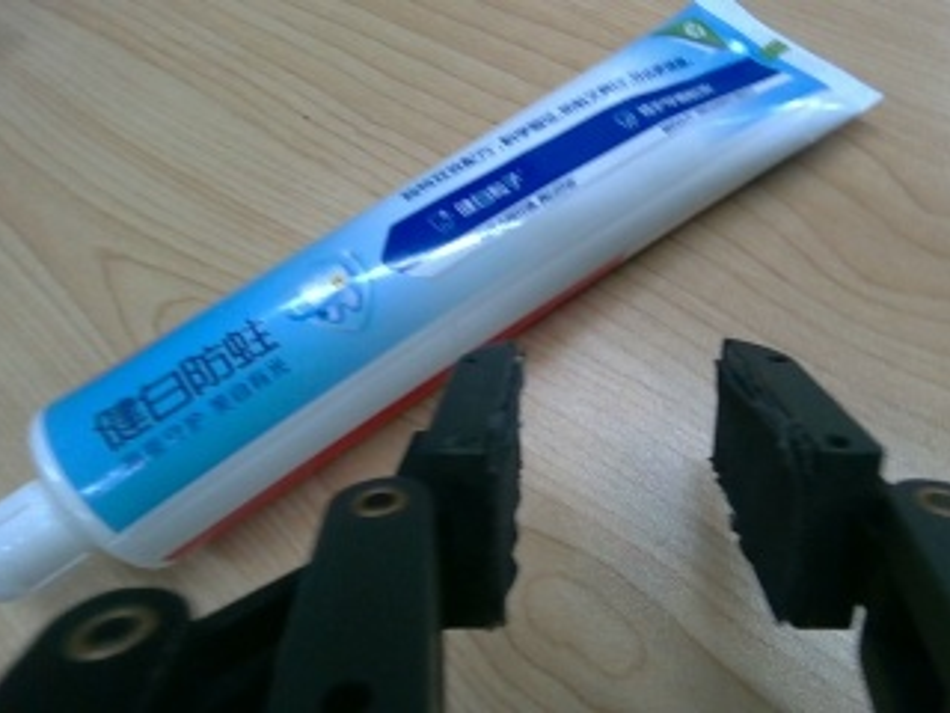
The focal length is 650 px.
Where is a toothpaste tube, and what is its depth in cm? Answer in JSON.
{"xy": [200, 426], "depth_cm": 11.5}
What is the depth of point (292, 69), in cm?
20.4
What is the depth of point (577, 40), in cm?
19.2
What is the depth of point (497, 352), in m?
0.097
